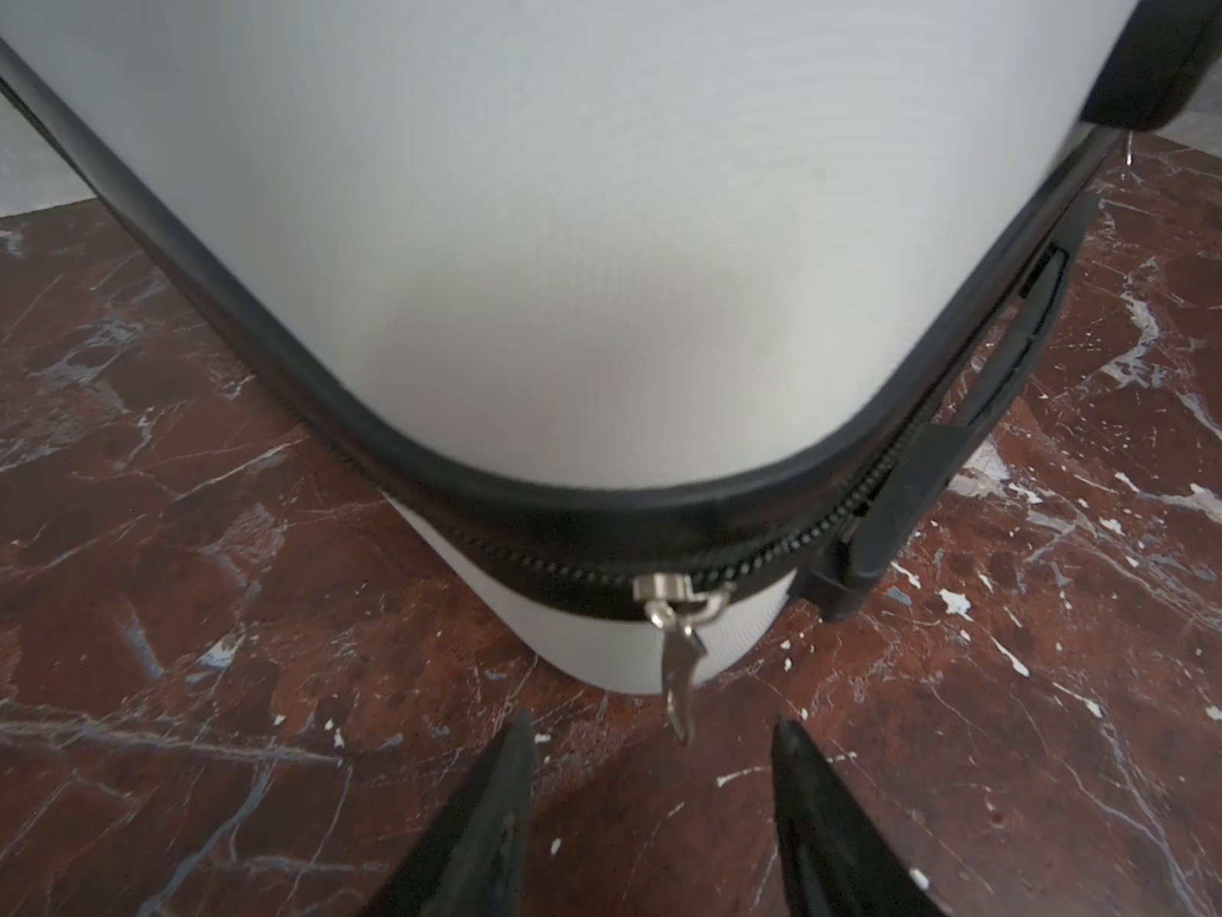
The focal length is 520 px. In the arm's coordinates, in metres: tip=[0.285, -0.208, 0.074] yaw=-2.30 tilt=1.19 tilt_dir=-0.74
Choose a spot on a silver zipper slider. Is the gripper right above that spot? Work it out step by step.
Silver zipper slider: at (677, 609)
Spot straight below the gripper: (643, 821)
Gap right in the picture ≈ 0.005 m
Gap up in the picture ≈ 0.014 m
Picture right, in the arm's axes = (cos(yaw), sin(yaw)) = (cos(-2.30), sin(-2.30)) = (-0.666, -0.746)
Picture up, in the arm's axes = (-sin(yaw), cos(yaw)) = (0.746, -0.666)
Move = gap right × picture right + gap up × picture up = 0.005 × (-0.666, -0.746) + 0.014 × (0.746, -0.666) = (0.007, -0.013) m
Target = tip + move = (0.285, -0.208) + (0.007, -0.013) = (0.292, -0.221) m
Distance to move = √(0.007² + (-0.013)²) = 0.015 m
Lined up (within 0.02 m)? 0.015 < 0.02, so yes
